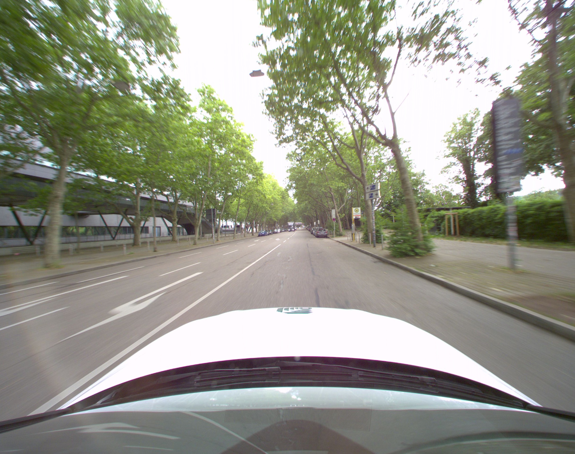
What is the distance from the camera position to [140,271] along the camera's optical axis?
9629 millimetres

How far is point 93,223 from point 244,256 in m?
43.0

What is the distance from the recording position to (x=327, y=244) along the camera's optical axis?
2035 cm

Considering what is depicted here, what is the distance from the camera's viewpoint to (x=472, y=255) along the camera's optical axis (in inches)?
362

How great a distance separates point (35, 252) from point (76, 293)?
25.1 metres

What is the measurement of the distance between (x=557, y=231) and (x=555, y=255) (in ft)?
16.7

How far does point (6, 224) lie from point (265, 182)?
38089 millimetres

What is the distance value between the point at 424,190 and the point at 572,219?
4963cm

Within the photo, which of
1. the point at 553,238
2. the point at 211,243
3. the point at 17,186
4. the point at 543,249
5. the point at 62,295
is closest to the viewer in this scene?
the point at 62,295

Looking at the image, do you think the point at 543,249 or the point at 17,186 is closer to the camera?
the point at 543,249

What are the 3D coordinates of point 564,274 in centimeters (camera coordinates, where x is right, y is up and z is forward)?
(703, -124, 554)

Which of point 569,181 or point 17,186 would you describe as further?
point 17,186

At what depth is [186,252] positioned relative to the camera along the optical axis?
19.2 meters

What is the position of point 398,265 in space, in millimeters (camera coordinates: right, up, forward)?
(4265, -1569, 8608)

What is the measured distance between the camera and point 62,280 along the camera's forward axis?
9051 mm

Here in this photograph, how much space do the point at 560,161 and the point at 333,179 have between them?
69.8ft

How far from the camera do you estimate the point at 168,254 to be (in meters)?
17.9

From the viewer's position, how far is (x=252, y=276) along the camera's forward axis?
7.07 metres

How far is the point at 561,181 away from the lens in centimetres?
993

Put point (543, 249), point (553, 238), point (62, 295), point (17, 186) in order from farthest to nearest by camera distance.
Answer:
point (17, 186) > point (553, 238) > point (543, 249) > point (62, 295)

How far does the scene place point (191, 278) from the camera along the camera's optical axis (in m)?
7.16

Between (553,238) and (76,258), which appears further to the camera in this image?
(76,258)

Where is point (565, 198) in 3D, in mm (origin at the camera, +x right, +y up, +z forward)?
(12461, 1237, 9798)
